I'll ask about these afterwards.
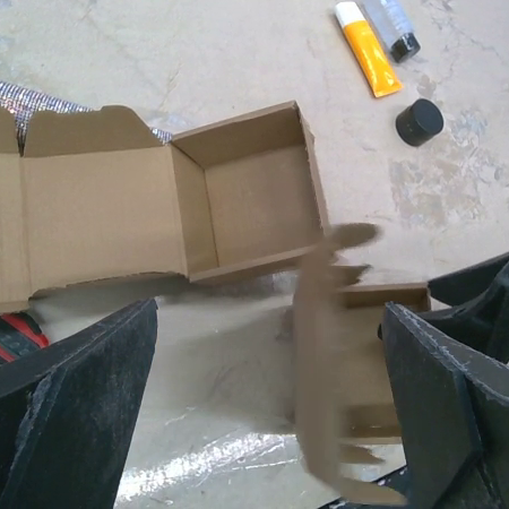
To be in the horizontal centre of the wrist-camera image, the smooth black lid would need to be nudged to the left.
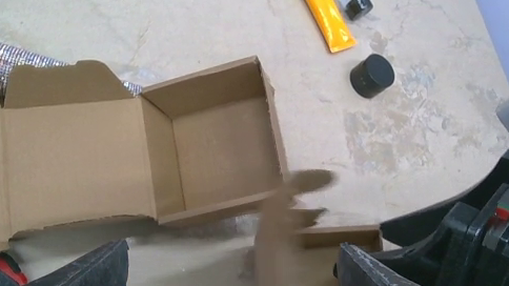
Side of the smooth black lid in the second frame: right.
